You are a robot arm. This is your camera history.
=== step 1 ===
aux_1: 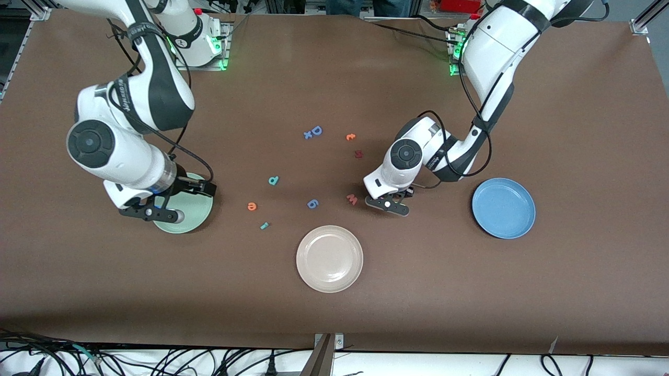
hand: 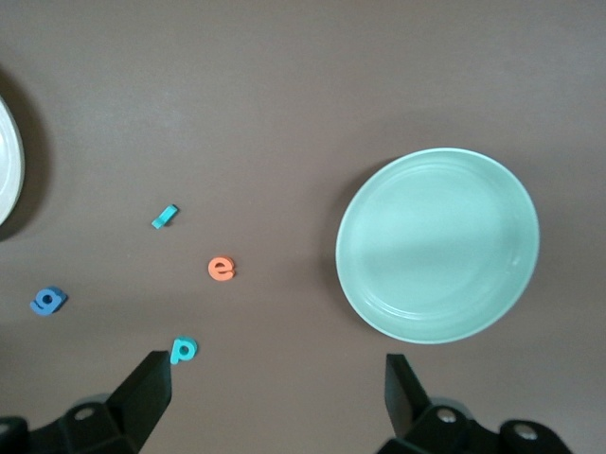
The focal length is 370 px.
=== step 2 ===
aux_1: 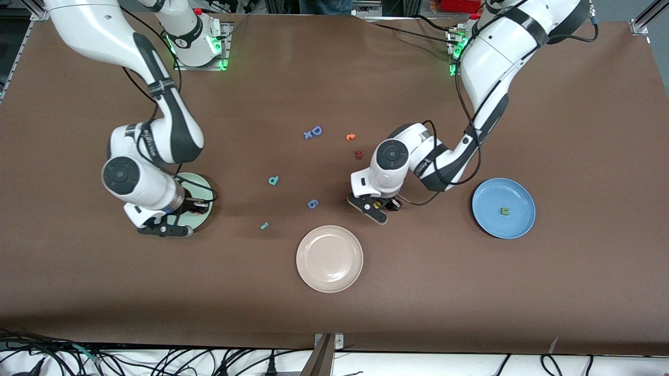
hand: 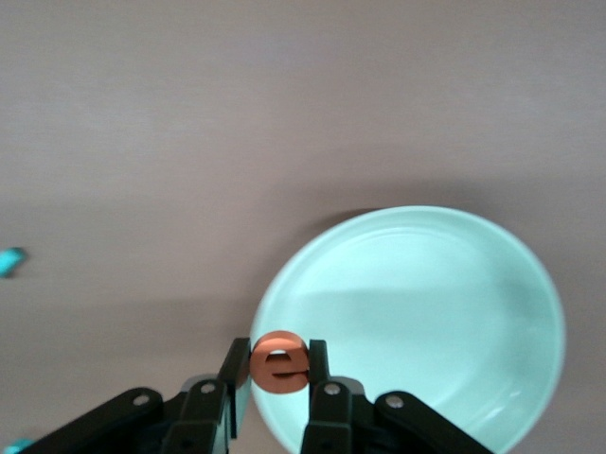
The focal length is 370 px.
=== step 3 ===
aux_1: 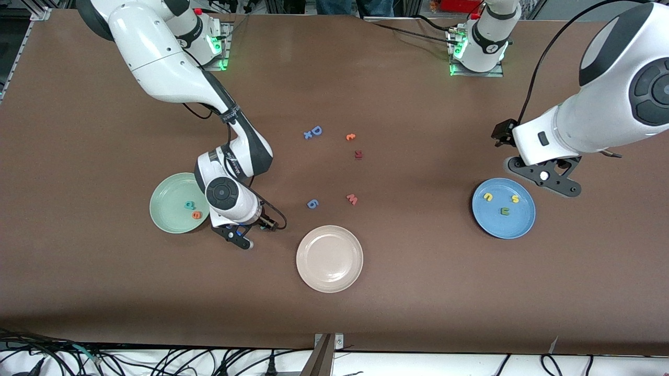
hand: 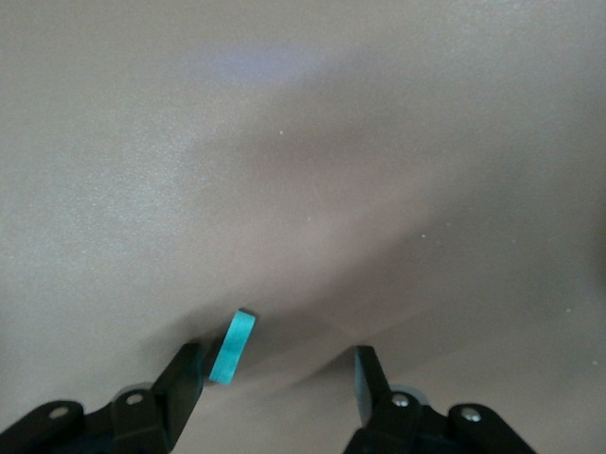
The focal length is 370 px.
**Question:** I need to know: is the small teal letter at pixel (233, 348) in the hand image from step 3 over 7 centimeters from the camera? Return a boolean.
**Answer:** True

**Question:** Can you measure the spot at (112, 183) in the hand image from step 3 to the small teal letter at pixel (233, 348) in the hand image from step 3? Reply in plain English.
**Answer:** I get 8 centimeters.

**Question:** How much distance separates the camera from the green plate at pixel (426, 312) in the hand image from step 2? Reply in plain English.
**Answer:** 25 centimeters or so.

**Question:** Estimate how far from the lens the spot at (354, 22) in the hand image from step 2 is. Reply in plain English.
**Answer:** 22 centimeters.

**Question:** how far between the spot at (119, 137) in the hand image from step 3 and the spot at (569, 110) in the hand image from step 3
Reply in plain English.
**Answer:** About 17 centimeters, straight-line.

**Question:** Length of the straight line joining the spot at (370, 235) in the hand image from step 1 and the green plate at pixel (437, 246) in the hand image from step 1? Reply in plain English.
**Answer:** About 7 centimeters, straight-line.

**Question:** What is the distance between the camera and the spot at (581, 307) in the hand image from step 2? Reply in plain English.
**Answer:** The camera is 26 centimeters from the spot at (581, 307) in the hand image from step 2.

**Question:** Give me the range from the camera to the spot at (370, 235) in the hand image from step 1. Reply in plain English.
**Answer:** Close to 37 centimeters.

